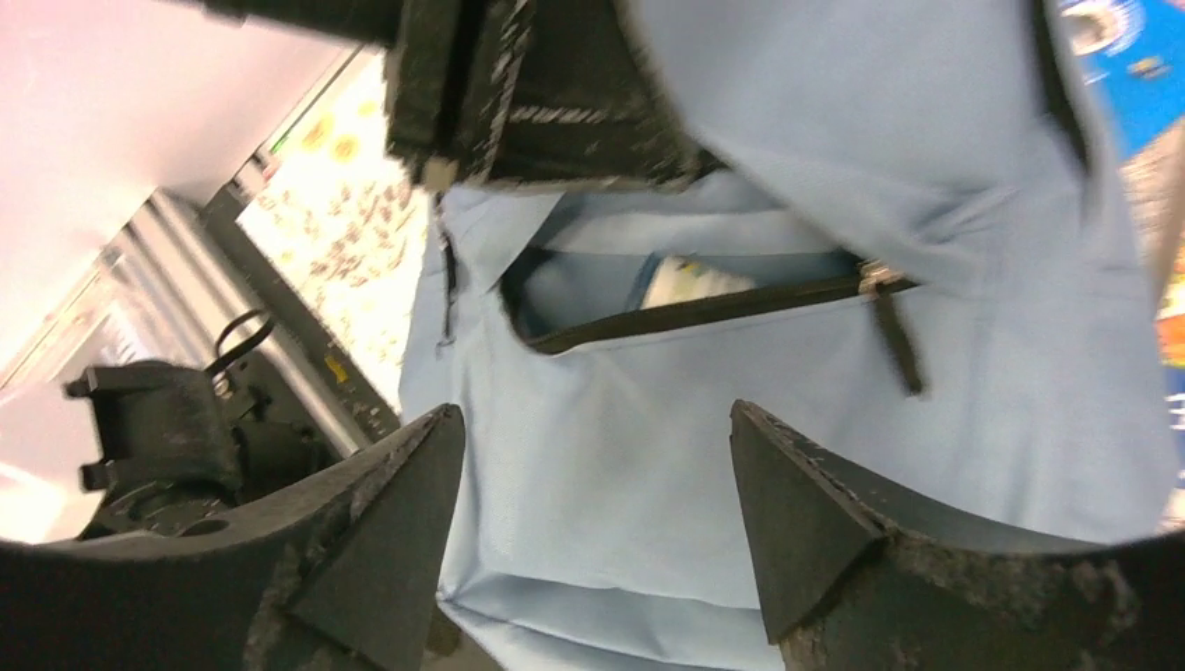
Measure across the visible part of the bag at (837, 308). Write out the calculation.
Real size: about 36.3 cm
Endpoints: (402, 395), (1135, 250)
Size in the image = sqrt((1135 - 402)^2 + (395 - 250)^2) = 747 px
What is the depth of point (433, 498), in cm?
12.6
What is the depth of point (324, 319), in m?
0.453
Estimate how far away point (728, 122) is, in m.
0.245
